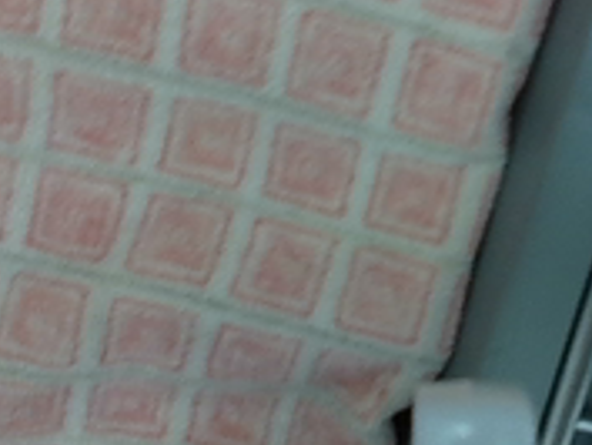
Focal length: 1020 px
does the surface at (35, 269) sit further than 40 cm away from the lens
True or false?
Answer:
false
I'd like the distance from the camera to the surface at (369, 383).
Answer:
21.9 cm
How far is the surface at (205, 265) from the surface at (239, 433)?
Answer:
4.4 cm
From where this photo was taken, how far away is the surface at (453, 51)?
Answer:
19.7 cm
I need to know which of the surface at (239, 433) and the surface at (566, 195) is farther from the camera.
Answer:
the surface at (239, 433)
